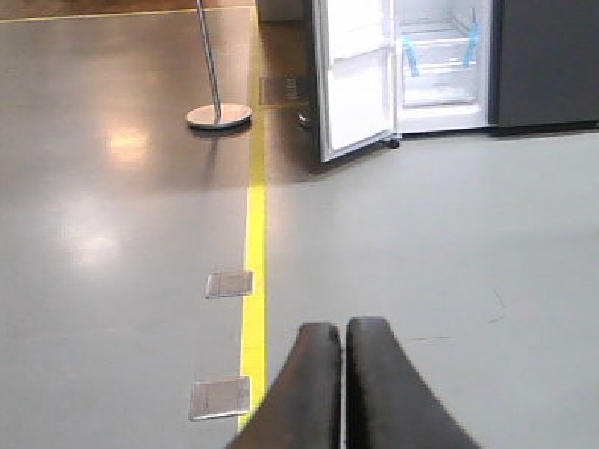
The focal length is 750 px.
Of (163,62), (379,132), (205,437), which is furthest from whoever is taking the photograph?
(163,62)

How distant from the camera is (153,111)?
324.5 cm

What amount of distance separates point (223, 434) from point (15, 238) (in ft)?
3.671

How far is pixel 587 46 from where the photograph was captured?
2.525 meters

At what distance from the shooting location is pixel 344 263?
1.955 meters

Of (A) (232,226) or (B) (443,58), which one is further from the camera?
(B) (443,58)

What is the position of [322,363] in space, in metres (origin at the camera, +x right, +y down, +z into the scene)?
(0.003, 0.018, 0.100)

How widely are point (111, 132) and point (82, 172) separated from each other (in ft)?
1.322

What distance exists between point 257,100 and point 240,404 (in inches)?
77.97

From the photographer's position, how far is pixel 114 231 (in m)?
2.238

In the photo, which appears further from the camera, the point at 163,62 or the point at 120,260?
the point at 163,62

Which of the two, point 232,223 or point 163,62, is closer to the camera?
point 232,223

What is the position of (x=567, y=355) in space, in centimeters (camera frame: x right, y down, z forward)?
(55.5, 27.1, 154.3)

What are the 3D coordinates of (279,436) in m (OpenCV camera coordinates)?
(-0.002, 0.023, 0.084)

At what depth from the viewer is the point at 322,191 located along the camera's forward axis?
2.360 m

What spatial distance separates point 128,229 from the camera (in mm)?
2241

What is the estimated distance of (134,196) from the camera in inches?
96.31

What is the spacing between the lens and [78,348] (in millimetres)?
1729

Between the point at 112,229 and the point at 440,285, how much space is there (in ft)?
3.280

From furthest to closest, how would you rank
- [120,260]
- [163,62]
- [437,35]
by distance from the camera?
1. [163,62]
2. [437,35]
3. [120,260]

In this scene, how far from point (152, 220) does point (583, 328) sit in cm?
126.9

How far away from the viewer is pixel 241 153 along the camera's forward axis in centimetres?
270.5

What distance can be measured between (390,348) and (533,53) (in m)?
2.620
